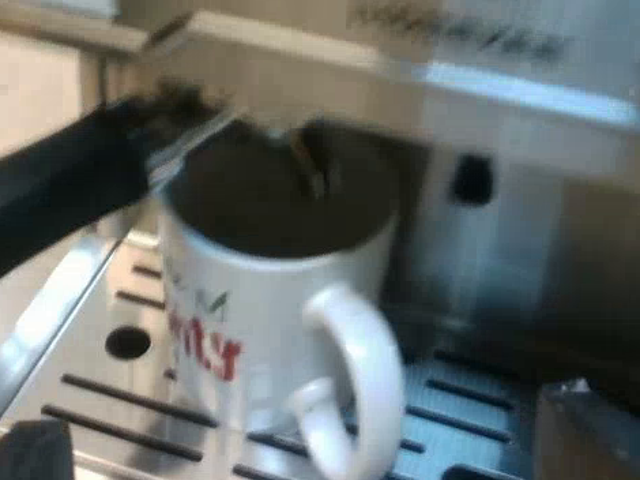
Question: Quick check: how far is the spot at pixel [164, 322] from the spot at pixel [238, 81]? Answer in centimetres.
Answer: Estimated: 19.0 cm.

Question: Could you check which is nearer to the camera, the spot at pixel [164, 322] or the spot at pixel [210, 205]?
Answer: The spot at pixel [210, 205] is in front.

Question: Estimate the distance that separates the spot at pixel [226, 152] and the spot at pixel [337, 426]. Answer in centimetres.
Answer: Roughly 10.5 cm.

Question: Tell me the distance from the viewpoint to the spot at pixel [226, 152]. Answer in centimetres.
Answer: Roughly 27.1 cm from the viewpoint.

